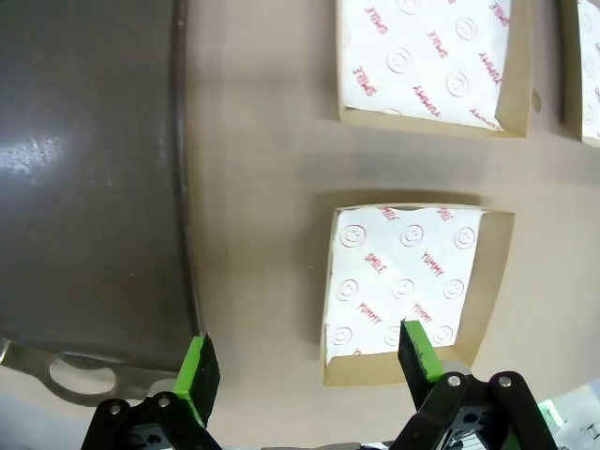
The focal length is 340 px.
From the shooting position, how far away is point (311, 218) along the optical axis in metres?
0.229

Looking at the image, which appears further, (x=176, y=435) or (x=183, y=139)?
(x=183, y=139)

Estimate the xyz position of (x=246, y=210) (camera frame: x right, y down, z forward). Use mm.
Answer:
(-36, -13, 225)

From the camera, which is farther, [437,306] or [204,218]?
[437,306]

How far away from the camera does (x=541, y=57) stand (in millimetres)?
193

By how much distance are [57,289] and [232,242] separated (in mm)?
166

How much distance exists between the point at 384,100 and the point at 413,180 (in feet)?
0.191

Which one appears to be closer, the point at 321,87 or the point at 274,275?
the point at 321,87

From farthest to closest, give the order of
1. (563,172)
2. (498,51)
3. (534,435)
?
(563,172) → (498,51) → (534,435)

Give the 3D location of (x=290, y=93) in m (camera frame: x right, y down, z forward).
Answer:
(-0.006, -0.085, 0.202)

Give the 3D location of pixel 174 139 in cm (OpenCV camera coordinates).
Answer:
(-8.1, -5.8, 20.4)

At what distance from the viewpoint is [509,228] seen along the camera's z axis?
21.9 centimetres

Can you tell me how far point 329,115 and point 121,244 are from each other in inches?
6.76

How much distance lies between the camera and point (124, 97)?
0.192 meters

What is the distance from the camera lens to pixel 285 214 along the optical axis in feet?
0.746

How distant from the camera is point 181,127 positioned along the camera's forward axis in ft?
0.668

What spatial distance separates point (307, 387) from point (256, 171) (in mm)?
192

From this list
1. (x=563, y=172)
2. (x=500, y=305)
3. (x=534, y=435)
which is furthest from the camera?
(x=500, y=305)

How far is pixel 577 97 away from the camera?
0.186m

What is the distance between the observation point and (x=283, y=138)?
0.693 ft

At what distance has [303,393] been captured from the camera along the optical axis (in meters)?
0.282

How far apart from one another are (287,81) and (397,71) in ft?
0.231

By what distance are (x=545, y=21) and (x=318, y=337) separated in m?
0.322
